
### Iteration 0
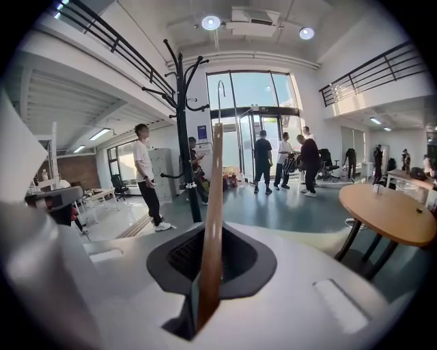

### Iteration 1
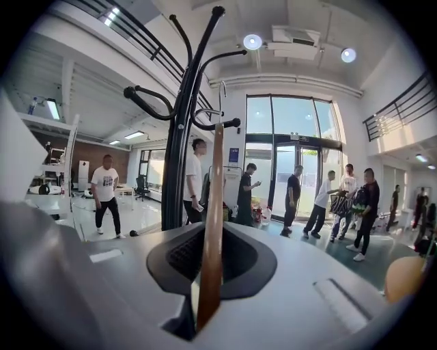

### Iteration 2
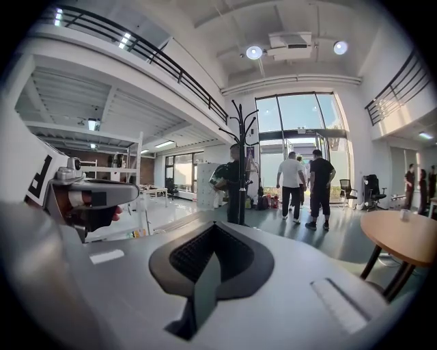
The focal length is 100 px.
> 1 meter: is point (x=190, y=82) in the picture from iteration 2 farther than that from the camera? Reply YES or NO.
YES.
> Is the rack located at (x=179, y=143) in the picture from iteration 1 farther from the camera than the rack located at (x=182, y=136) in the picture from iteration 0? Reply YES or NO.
NO.
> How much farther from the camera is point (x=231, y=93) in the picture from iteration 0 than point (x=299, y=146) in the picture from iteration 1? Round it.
0.5 meters.
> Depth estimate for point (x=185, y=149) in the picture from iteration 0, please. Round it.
0.5 meters.
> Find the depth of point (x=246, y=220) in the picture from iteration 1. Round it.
2.5 meters.
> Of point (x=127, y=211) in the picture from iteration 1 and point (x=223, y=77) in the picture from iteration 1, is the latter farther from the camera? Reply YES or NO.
YES.
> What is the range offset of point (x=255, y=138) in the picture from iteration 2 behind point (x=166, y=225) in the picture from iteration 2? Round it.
1.5 meters.
